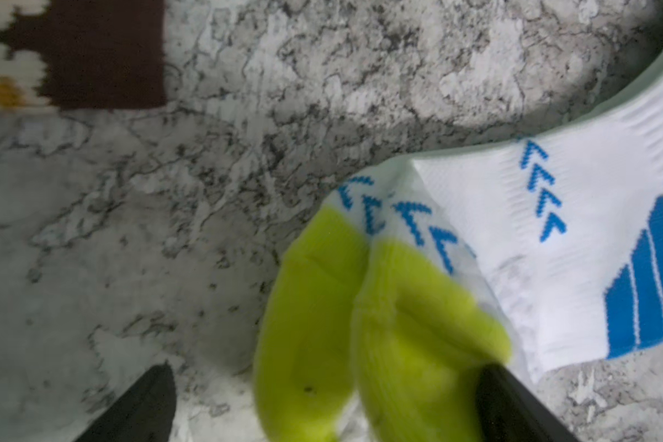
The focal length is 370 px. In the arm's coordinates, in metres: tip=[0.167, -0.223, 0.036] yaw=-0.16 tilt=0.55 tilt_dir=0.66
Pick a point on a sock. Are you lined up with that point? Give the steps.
Sock: at (560, 227)
Going straight down, the gripper lands at: (285, 328)
Error right in the picture ~ 0.104 m
Error up in the picture ~ 0.027 m
Picture right, in the arm's axes = (cos(yaw), sin(yaw)) = (cos(-0.16), sin(-0.16)) = (0.987, -0.159)
Picture up, in the arm's axes = (-sin(yaw), cos(yaw)) = (0.159, 0.987)
Move = error right * picture right + error up * picture up = 0.104 * (0.987, -0.159) + 0.027 * (0.159, 0.987) = (0.107, 0.010) m
Target = tip + move = (0.167, -0.223) + (0.107, 0.010) = (0.274, -0.213) m
Length of the move = sqrt(0.107**2 + 0.010**2) = 0.107 m
Lined up (within 0.02 m)? 0.107 >= 0.02, so no
